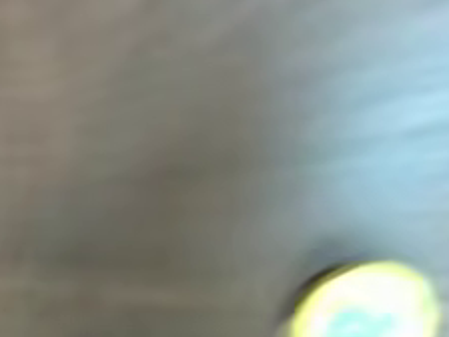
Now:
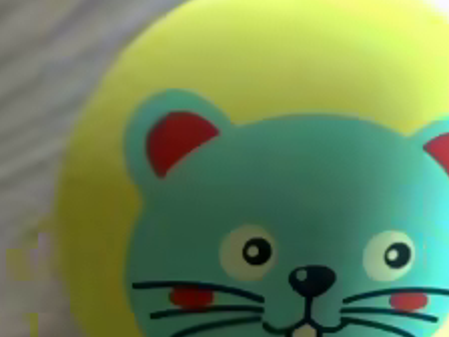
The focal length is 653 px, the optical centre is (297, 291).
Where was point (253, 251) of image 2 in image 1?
moved
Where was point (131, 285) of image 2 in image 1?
moved
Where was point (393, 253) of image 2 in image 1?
moved
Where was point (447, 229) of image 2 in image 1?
moved
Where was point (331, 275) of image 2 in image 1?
moved
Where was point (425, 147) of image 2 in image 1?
out of view
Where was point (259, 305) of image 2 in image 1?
moved
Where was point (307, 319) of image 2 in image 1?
moved
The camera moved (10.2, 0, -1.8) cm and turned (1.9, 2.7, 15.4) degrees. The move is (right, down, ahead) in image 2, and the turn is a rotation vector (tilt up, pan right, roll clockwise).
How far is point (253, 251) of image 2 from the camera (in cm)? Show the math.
Match in image 1: it moved, so can't triangulate
Depth by eye ≈ 7.4 cm
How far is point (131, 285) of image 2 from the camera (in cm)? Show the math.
Match in image 1: it moved, so can't triangulate
Depth by eye ≈ 7.8 cm
